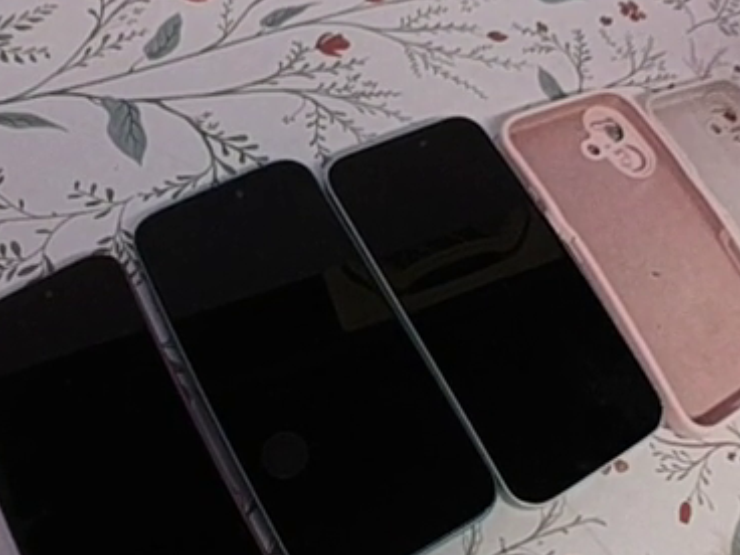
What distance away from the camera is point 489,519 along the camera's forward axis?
0.213 metres

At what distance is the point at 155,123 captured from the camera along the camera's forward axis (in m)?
0.268

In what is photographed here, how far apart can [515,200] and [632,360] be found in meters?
0.075

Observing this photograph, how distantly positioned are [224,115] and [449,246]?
0.353 feet

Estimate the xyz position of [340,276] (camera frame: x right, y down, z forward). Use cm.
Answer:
(-1.0, 0.0, 23.6)

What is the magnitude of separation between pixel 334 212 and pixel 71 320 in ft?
0.328

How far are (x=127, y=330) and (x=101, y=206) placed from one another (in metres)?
0.059

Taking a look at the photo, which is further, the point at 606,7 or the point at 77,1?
the point at 606,7

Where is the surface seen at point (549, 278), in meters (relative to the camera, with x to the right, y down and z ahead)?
(0.066, 0.000, 0.246)

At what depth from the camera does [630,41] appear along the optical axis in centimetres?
33.0

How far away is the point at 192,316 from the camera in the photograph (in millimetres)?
223

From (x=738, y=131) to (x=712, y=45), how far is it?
0.065 meters

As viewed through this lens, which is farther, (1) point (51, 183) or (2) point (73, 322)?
(1) point (51, 183)

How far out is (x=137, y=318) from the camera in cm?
21.9

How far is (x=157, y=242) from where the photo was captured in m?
0.232

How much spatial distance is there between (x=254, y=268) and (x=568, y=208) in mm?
129

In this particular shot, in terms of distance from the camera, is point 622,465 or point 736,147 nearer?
point 622,465

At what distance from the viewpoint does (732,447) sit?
234 millimetres

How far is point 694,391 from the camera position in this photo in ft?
0.795

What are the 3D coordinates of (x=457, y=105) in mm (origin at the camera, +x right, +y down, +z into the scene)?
(38, -75, 291)

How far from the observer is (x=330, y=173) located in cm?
25.4

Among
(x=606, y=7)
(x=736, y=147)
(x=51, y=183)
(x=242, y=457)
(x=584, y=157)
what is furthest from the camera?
(x=606, y=7)

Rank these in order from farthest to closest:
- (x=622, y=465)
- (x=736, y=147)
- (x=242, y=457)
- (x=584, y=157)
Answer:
(x=736, y=147) → (x=584, y=157) → (x=622, y=465) → (x=242, y=457)
